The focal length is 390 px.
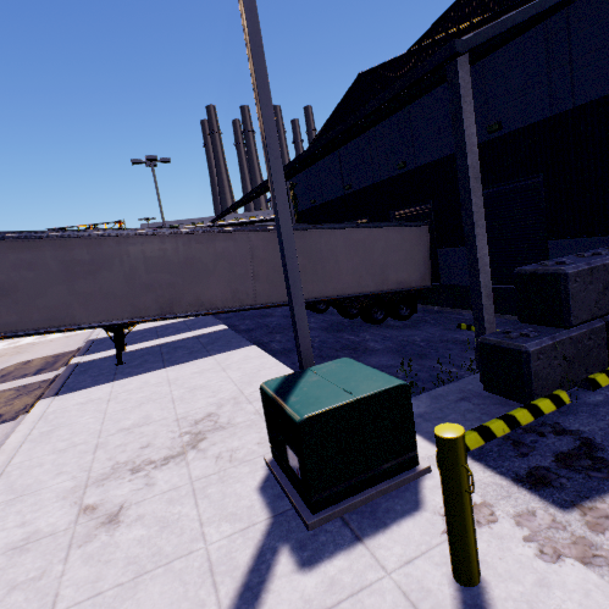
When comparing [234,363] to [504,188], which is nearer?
[234,363]

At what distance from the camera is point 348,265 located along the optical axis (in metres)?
14.6

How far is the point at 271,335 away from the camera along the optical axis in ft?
51.7

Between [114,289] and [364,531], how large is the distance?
415 inches

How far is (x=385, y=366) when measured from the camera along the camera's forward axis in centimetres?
999

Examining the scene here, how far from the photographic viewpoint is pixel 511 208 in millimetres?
12425

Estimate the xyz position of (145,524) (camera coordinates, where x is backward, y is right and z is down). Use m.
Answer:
(-4.41, -1.69, 2.35)

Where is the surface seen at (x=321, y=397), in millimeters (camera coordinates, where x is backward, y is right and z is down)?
(-4149, 192, 969)

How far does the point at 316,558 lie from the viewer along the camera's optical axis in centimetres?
348

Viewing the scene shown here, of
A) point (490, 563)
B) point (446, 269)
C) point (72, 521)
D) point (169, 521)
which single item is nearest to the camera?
point (490, 563)

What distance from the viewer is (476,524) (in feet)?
11.4

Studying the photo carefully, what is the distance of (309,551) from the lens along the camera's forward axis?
3.58 metres

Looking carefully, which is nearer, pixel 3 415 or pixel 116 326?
pixel 3 415

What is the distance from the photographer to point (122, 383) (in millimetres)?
10096

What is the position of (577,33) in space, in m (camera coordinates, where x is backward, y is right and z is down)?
(-9.33, 7.02, -6.96)

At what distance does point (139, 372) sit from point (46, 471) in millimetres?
4885

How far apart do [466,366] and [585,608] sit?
23.0 ft

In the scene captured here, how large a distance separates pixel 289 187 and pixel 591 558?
28654mm

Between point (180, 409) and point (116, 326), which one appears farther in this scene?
point (116, 326)

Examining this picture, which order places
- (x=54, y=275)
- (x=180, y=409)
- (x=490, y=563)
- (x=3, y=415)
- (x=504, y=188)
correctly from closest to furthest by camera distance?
(x=490, y=563) → (x=180, y=409) → (x=3, y=415) → (x=54, y=275) → (x=504, y=188)

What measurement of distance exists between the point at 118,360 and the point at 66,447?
5669mm

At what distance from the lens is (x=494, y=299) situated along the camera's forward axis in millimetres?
13645

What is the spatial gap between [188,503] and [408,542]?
8.29 ft
